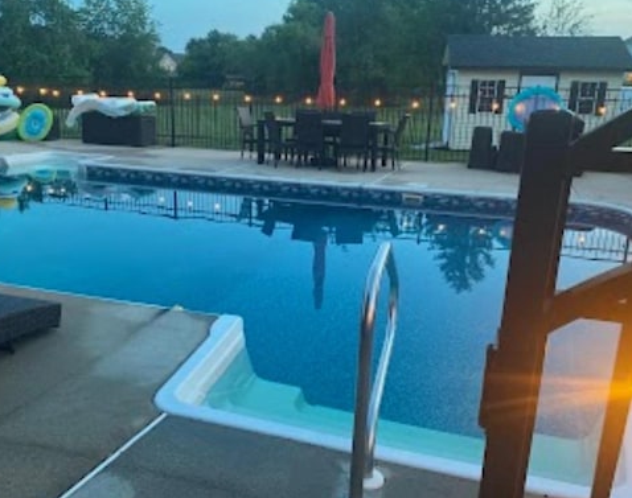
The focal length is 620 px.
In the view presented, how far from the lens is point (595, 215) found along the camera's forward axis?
331 inches

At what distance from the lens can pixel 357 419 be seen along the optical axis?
2161 mm

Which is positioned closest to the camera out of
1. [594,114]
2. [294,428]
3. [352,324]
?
[294,428]

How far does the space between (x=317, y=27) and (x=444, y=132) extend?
22021 millimetres

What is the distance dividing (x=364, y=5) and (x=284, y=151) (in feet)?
86.8

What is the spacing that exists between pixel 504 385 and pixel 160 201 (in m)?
9.29

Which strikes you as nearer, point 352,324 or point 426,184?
point 352,324

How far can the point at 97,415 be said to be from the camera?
283 cm

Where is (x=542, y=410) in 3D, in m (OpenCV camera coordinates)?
(1.32, 0.94, 3.69)

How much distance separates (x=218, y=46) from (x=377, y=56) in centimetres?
1249

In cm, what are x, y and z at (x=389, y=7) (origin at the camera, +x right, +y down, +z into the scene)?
(384, -1278, 3381)

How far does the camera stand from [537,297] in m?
0.84

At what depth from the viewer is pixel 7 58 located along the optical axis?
1159 inches

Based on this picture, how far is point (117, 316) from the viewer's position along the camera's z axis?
408 cm

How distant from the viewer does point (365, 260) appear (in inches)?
271

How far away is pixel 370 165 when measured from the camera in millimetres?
11434

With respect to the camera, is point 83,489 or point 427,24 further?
point 427,24

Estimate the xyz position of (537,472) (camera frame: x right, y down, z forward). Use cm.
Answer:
(107, 108, 304)

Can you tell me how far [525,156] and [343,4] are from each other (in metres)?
38.2

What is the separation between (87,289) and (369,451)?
13.6 ft

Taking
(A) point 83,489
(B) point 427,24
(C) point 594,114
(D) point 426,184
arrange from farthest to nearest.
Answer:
(B) point 427,24, (C) point 594,114, (D) point 426,184, (A) point 83,489

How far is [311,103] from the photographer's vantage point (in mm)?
14976
